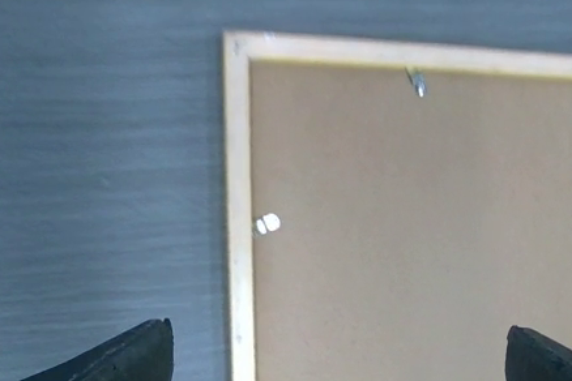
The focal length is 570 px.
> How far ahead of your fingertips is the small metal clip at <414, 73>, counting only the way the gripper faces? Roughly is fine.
27 cm
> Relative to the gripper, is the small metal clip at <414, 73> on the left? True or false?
False
